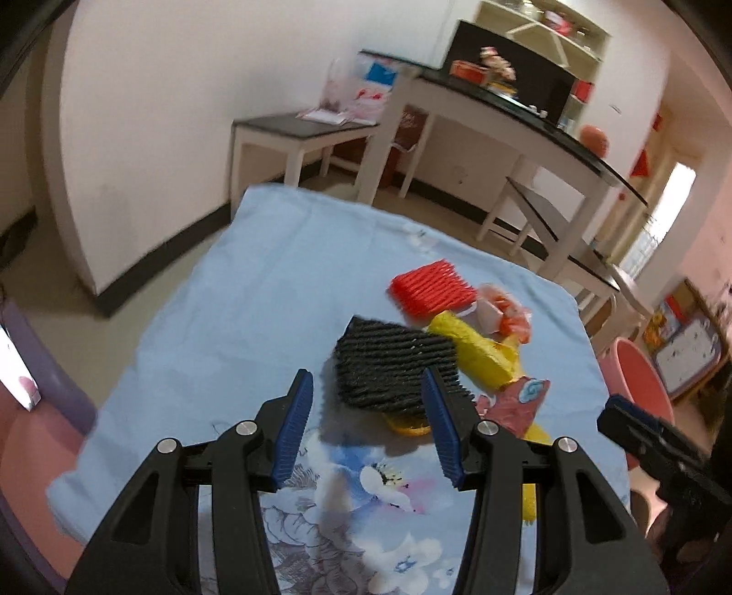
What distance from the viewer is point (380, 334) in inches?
7.81

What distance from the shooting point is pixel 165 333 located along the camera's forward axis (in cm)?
17.5

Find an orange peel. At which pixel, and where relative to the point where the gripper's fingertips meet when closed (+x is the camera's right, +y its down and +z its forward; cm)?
[406,426], offset (2.6, 4.7, 4.0)

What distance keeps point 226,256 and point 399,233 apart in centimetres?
21.5

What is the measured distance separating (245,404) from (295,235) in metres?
0.20

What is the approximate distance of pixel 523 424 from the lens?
172 millimetres

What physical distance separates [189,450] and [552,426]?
0.29 metres

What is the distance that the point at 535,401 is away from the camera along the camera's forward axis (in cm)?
17.7

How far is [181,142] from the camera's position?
61.6 cm

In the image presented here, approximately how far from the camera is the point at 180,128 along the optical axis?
578 mm

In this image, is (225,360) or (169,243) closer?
(225,360)

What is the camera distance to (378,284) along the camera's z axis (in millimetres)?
292

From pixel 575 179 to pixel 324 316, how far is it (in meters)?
0.73

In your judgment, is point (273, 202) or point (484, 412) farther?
point (273, 202)

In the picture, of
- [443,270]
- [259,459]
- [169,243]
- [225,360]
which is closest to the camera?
[259,459]

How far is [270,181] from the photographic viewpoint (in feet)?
4.03

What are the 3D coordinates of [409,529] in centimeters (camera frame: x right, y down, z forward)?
(2.7, 14.3, 13.3)

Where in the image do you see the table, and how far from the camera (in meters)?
(256,284), 0.240 meters

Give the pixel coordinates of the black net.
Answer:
[394, 361]

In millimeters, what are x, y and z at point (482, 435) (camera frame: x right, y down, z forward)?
(34, 39, 71)
